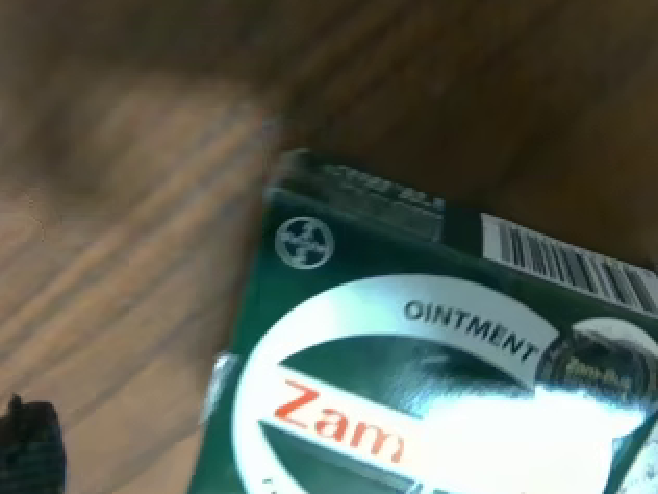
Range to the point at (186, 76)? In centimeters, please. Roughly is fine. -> 12
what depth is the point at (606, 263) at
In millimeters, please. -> 106
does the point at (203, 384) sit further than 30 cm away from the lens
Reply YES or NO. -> NO.
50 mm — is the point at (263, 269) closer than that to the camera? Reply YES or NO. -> NO.
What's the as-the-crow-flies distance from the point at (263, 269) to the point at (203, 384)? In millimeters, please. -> 50
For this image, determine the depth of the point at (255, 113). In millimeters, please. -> 115
